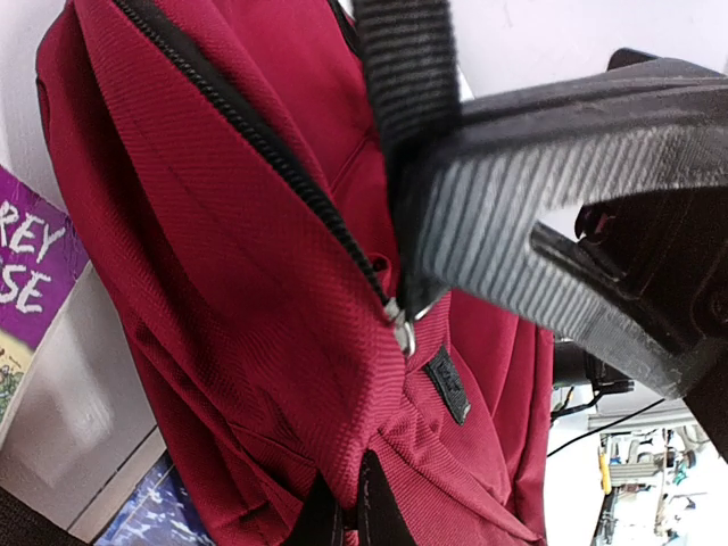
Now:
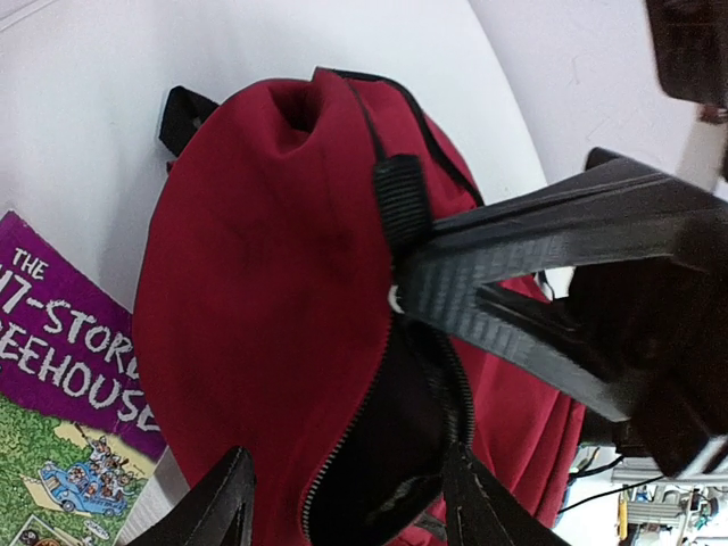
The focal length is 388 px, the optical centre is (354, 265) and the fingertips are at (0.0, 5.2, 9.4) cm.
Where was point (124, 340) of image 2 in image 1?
[10, 209]
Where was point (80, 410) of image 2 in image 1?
out of view
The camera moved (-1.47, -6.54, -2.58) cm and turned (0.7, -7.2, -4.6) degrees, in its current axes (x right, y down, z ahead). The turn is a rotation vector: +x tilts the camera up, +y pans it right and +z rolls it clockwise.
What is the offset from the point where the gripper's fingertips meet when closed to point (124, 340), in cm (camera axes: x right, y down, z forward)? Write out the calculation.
Same point in image 1: (10, 209)
Lens distortion: too large to triangulate
Depth ≈ 15.4 cm
Right of the camera ≈ -10.5 cm
Down from the camera ≈ 3.4 cm
From the fingertips = (right, down, depth) − fingertips = (-10.5, 3.4, 15.4) − (0.0, 5.2, 9.4) = (-10.5, -1.8, 6.0) cm
Would closing now pinch that exact spot? no
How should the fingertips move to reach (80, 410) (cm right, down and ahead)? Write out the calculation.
Same point in image 1: out of view, so can't triangulate
Depth ≈ 13.4 cm
Right of the camera ≈ -12.2 cm
Down from the camera ≈ 6.4 cm
From the fingertips = (right, down, depth) − fingertips = (-12.2, 6.4, 13.4) − (0.0, 5.2, 9.4) = (-12.2, 1.2, 4.0) cm
Would closing now pinch that exact spot? no
